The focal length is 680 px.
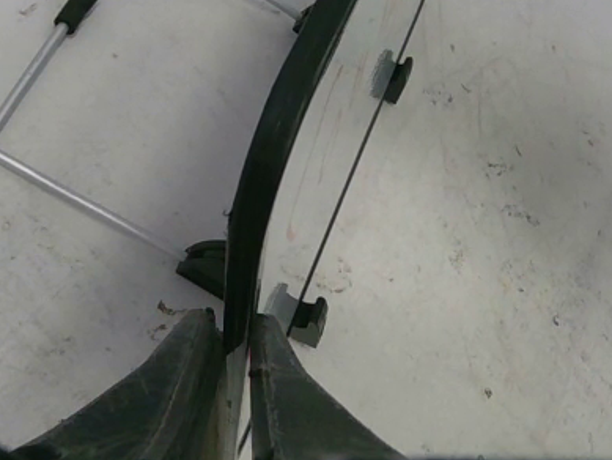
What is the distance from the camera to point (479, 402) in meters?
0.373

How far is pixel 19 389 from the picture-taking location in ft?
0.822

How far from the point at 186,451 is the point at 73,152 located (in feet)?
0.785

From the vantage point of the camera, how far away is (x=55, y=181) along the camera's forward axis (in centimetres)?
28.1

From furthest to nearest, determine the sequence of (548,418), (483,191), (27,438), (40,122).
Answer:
(483,191) > (548,418) > (40,122) > (27,438)

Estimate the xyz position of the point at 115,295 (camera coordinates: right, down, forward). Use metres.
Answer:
(-0.081, 0.028, 0.282)

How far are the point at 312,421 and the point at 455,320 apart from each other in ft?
1.011

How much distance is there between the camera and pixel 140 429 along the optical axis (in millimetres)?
80

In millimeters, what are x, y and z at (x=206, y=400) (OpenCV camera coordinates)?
(-15, 25, 100)

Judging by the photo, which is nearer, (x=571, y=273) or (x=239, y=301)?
(x=239, y=301)

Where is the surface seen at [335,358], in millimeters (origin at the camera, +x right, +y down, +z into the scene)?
(14, 63, 333)

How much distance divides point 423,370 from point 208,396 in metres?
0.274

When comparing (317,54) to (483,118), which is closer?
(317,54)

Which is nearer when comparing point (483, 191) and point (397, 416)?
point (397, 416)

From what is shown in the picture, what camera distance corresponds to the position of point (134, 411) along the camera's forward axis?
8.7 centimetres

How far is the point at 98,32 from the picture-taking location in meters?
0.317

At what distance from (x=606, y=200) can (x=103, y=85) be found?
357 millimetres

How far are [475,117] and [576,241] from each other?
107 mm

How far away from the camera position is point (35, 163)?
0.281 m

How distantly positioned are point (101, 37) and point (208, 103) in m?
0.059

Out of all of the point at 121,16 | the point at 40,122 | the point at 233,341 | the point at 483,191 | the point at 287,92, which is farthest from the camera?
the point at 483,191

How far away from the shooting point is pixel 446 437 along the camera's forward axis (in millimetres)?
354

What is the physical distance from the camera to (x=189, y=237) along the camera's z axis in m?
0.310
